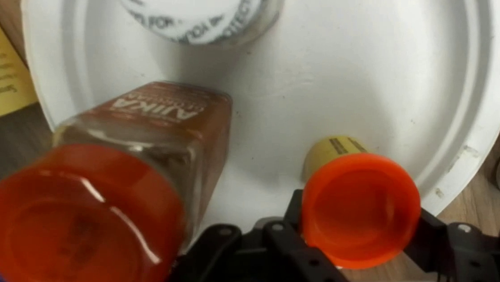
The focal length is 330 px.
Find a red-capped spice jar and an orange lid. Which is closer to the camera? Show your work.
Red-capped spice jar: pixel (104, 204), depth ≈ 7.4 cm
Orange lid: pixel (360, 196), depth ≈ 14.1 cm
Depths: 7.4 < 14.1
Closer: red-capped spice jar
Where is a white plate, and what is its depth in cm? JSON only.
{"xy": [392, 72], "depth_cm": 16.5}
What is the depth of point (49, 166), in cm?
7.5
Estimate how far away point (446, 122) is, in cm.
16.8
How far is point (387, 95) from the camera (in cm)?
17.0
